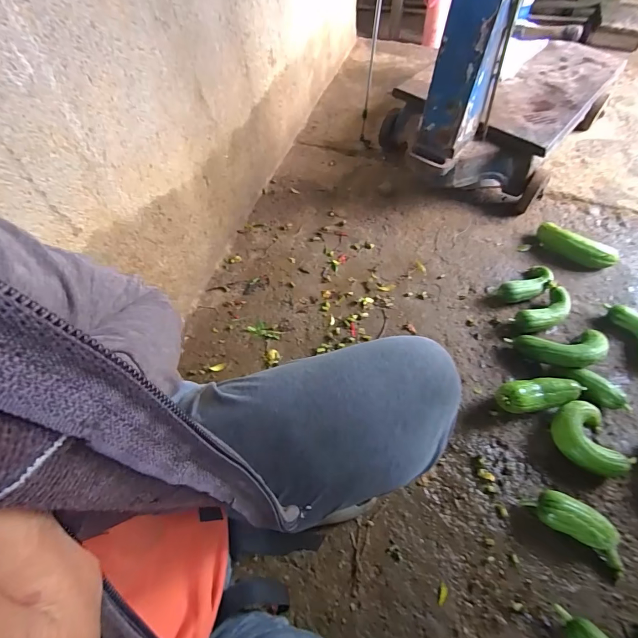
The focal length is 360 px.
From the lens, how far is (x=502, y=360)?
0.828m

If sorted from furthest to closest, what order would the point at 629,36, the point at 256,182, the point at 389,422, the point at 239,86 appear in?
1. the point at 629,36
2. the point at 256,182
3. the point at 239,86
4. the point at 389,422

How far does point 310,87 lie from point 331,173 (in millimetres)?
377

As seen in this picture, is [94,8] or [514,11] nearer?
[94,8]

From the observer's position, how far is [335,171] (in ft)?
3.936

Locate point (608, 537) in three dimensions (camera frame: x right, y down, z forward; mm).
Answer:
(496, 376, 599)

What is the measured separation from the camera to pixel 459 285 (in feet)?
3.075

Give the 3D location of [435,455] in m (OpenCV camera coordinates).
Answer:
(0.119, 0.139, 0.361)

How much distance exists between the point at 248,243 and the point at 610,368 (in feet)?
3.137

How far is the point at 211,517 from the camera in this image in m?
0.307

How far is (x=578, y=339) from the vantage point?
2.777 ft

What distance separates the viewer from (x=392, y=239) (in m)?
1.027

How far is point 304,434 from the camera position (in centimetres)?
35.2

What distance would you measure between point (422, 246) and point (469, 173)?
8.67 inches

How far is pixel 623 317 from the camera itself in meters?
0.856

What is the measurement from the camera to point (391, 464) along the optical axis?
341 millimetres

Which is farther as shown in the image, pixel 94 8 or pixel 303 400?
pixel 94 8

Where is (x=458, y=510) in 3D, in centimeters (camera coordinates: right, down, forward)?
(26.1, 35.8, 66.0)

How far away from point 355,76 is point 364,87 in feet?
0.411

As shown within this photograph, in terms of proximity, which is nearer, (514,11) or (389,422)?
(389,422)

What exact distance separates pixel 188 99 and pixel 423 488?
0.887 m

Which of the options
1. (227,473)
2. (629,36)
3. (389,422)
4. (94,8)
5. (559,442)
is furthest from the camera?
(629,36)

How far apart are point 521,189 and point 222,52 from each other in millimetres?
859
